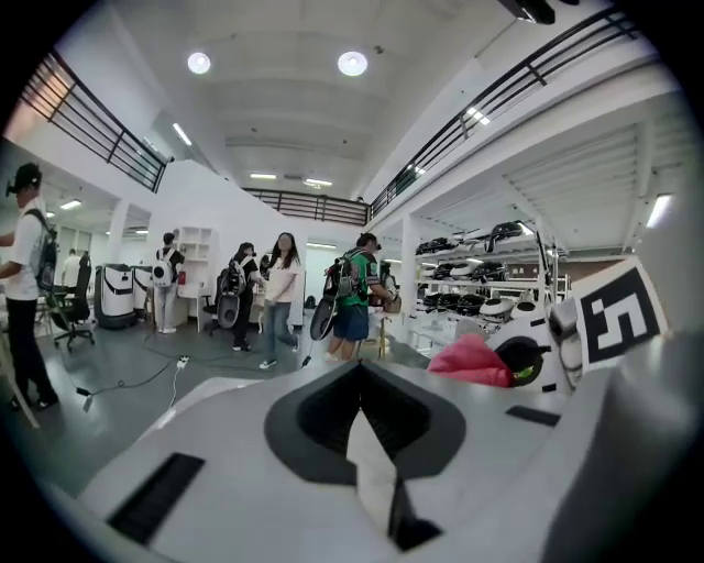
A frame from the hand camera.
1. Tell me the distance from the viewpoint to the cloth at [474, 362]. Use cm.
It's roughly 13.5cm from the lens.
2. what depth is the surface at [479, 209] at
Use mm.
The depth is 2592mm.
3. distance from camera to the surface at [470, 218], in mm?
About 3067mm from the camera.
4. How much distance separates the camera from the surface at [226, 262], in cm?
Looks like 268.6cm.
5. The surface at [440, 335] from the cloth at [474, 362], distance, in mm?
2483mm or so.
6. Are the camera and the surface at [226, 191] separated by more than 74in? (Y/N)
Y
